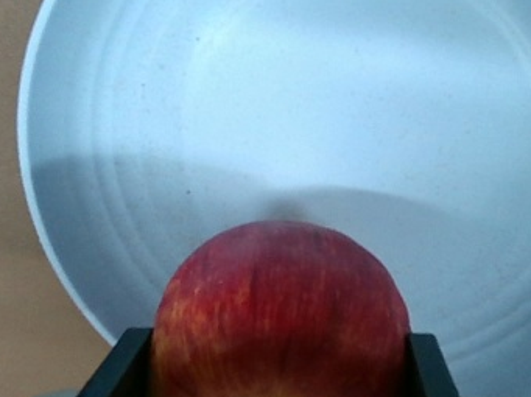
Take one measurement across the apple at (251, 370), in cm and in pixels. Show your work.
True span ≈ 5.6 cm
Edge pixels: (151, 370), (404, 370)
Span in the image = 404 − 151 = 253 px
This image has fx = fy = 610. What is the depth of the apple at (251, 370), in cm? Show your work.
Distance = focal length × true span ÷ span in the image = 610 × 5.6 ÷ 253 = 13.5 cm
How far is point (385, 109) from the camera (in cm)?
18.6
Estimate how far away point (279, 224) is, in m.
0.16
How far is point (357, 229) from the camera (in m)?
0.20
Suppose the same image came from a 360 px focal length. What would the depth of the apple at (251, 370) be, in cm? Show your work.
Distance = focal length × true span ÷ span in the image = 360 × 5.6 ÷ 253 = 8.0 cm
